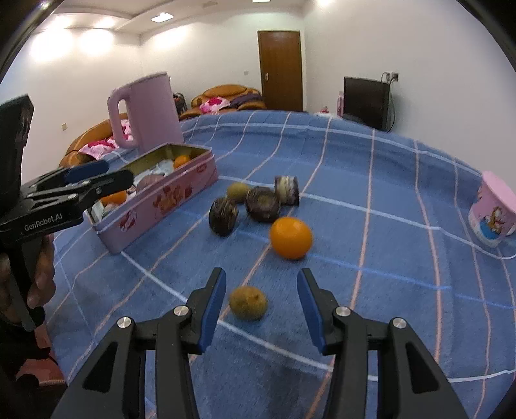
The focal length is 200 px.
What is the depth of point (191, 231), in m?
0.212
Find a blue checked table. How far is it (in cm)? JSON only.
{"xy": [371, 180], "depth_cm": 27.3}
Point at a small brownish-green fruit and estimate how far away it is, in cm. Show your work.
Position in the image: (247, 302)
Opposite edges: (228, 303), (268, 303)
Size in pixels = 268 − 228 = 40 px
Real size ≈ 2.8 cm
Depth = focal length × real size ÷ size in pixels = 200 × 2.8 ÷ 40 = 14.0 cm
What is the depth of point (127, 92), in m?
0.308
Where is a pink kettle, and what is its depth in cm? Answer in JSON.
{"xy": [145, 111], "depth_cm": 36.2}
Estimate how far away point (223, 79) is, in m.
3.315
